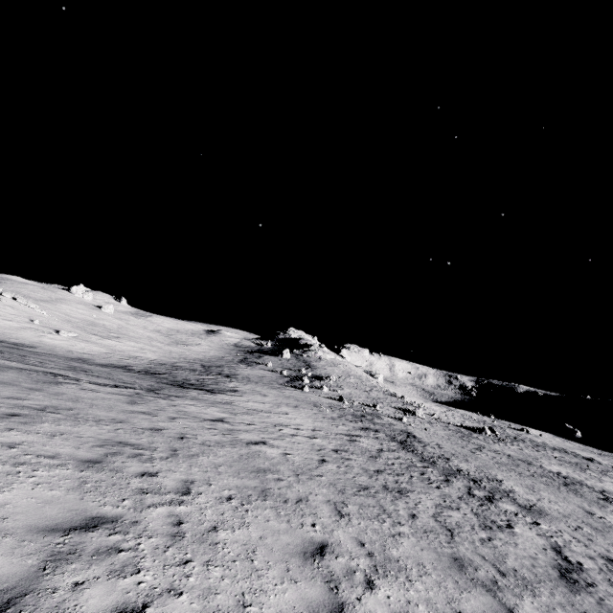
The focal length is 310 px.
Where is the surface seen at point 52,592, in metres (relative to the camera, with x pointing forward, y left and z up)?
(3.42, 2.83, -3.19)

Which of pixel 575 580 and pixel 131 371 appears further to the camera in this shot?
pixel 131 371

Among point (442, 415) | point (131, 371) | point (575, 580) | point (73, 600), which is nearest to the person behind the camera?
point (73, 600)

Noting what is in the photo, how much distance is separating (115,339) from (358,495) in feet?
188

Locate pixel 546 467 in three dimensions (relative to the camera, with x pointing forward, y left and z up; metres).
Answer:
(31.94, -25.00, -16.82)

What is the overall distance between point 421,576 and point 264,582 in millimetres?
3800

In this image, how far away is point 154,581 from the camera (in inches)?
159

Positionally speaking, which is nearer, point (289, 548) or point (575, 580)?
point (289, 548)

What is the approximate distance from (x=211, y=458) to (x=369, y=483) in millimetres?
6491

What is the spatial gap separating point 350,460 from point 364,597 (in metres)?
10.4

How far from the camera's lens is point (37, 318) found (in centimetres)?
4216

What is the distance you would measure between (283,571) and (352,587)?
1265mm

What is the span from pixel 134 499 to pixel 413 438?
28834 millimetres

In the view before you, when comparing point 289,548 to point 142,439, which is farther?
point 142,439

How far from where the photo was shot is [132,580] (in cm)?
394

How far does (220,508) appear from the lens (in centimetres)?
664

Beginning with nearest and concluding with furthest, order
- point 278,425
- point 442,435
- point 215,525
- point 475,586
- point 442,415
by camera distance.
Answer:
point 215,525, point 475,586, point 278,425, point 442,435, point 442,415

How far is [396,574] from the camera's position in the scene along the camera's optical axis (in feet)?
20.4

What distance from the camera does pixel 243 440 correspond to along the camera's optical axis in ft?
42.9

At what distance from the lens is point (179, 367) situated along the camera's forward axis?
45.0 m

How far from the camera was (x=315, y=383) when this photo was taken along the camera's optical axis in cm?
6519

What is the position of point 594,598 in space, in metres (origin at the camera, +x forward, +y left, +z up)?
(7.91, -7.43, -7.53)

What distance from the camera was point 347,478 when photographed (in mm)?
11938
